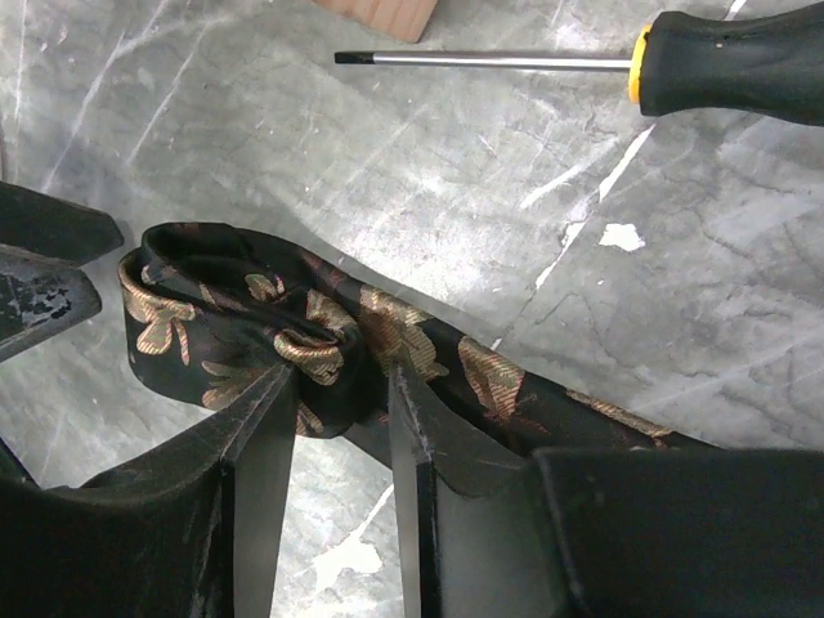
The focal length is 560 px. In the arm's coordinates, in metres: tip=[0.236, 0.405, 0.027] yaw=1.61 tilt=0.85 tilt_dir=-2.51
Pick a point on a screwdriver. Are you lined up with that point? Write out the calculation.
Screwdriver: pixel (800, 67)
Going straight down, the gripper lands at: (343, 376)
Offset right in the picture ≈ 0.090 m
Offset up in the picture ≈ 0.067 m
Picture right, in the arm's axes = (cos(yaw), sin(yaw)) = (cos(1.61), sin(1.61)) = (-0.039, 0.999)
Picture up, in the arm's axes = (-sin(yaw), cos(yaw)) = (-0.999, -0.039)
Move = offset right × picture right + offset up × picture up = 0.090 × (-0.039, 0.999) + 0.067 × (-0.999, -0.039) = (-0.070, 0.087) m
New position = tip + move = (0.236, 0.405) + (-0.070, 0.087) = (0.166, 0.492) m
Length of the move = √((-0.070)² + 0.087²) = 0.112 m
Lined up (within 0.02 m)? 0.112 ≥ 0.02, so no
